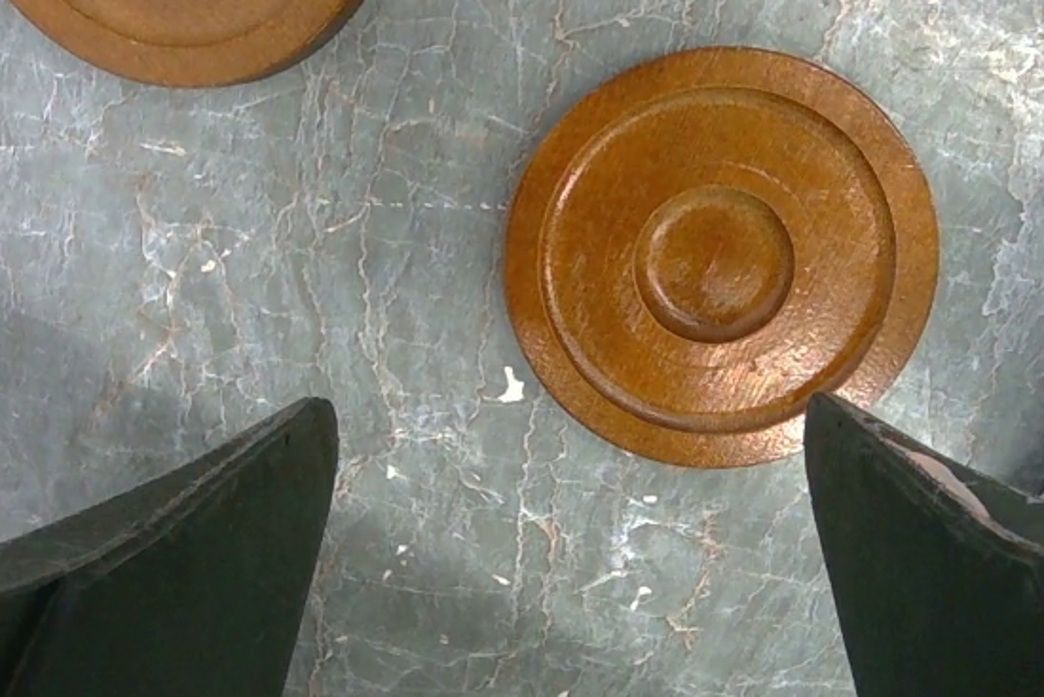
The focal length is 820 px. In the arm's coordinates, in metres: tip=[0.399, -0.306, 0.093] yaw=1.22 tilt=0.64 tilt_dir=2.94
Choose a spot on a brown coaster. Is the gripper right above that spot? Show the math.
Brown coaster: pixel (722, 257)
Where the gripper would land: (597, 317)
Offset right in the picture ≈ 0.031 m
Offset up in the picture ≈ 0.016 m
Picture right, in the arm's axes = (cos(yaw), sin(yaw)) = (cos(1.22), sin(1.22)) = (0.344, 0.939)
Picture up, in the arm's axes = (-sin(yaw), cos(yaw)) = (-0.939, 0.344)
Move = offset right × picture right + offset up × picture up = 0.031 × (0.344, 0.939) + 0.016 × (-0.939, 0.344) = (-0.004, 0.035) m
Goal = tip + move = (0.399, -0.306) + (-0.004, 0.035) = (0.395, -0.271) m
Length of the move = √((-0.004)² + 0.035²) = 0.035 m
Lined up (within 0.02 m)? 0.035 ≥ 0.02, so no
